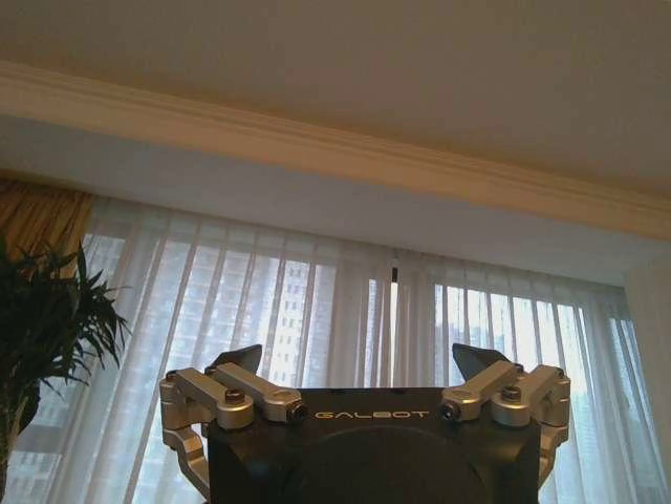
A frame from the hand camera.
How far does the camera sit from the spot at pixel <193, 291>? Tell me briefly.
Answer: Approximately 2.43 m.
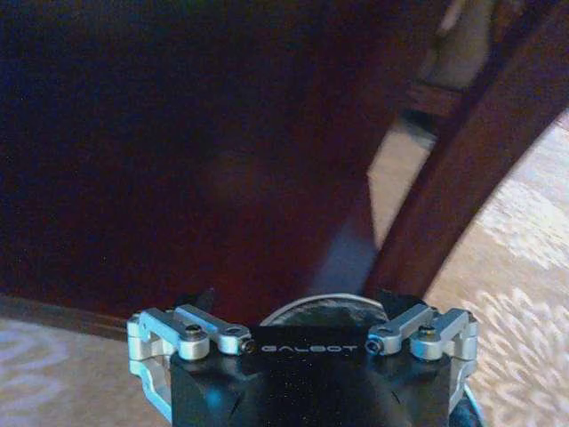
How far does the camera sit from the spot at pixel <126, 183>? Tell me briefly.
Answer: Approximately 0.65 m.
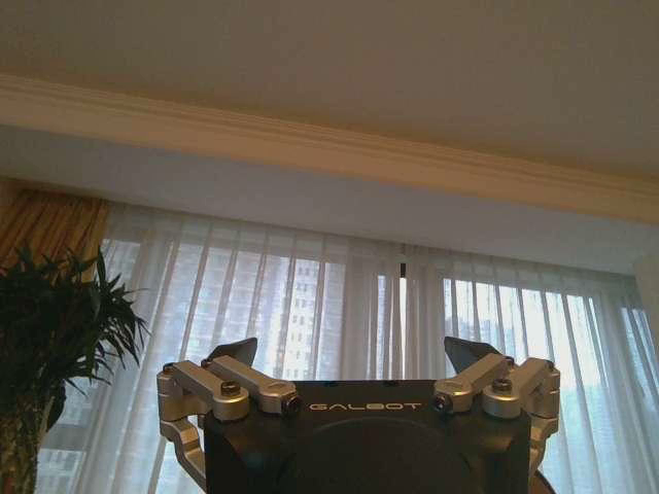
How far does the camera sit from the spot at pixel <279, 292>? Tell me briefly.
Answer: Approximately 2.52 m.
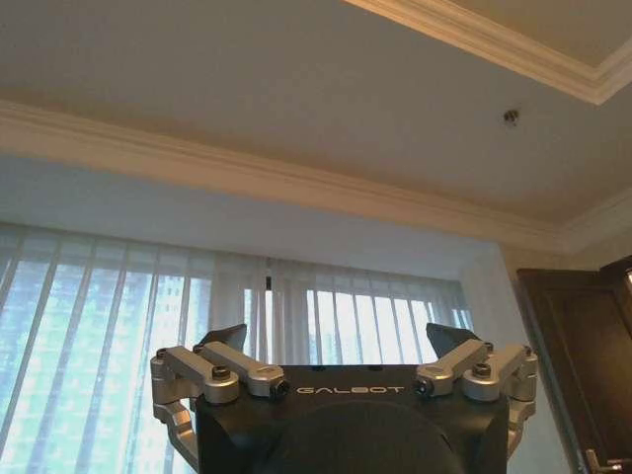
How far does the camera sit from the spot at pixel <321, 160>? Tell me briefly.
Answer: Approximately 2.04 m.
